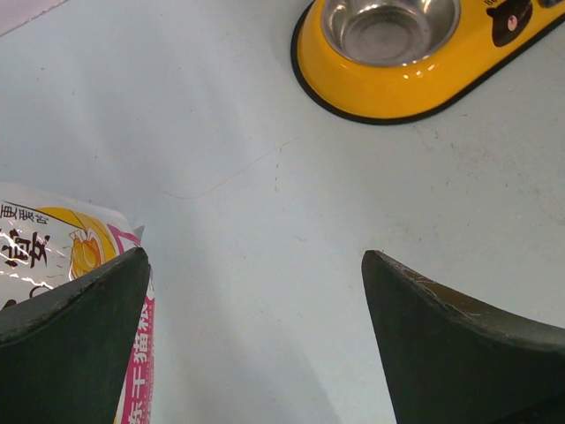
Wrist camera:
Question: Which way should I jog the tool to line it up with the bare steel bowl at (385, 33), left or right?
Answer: right

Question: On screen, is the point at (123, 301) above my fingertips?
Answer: no

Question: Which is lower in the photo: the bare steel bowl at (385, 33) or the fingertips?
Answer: the fingertips

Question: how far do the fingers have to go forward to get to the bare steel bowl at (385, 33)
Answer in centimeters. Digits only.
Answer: 34.2

